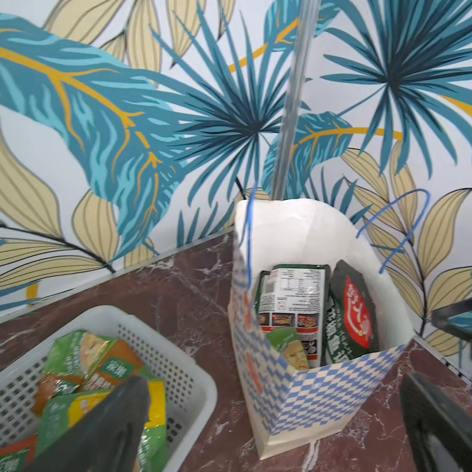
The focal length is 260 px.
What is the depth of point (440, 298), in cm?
63.8
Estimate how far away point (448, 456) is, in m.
0.075
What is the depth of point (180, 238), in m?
0.753
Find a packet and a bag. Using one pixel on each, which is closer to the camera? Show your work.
Packet: at (78, 349), depth ~ 40.5 cm
Bag: at (301, 405), depth ~ 31.0 cm
Compare the depths: 31.0 < 40.5
Closer to the camera: bag
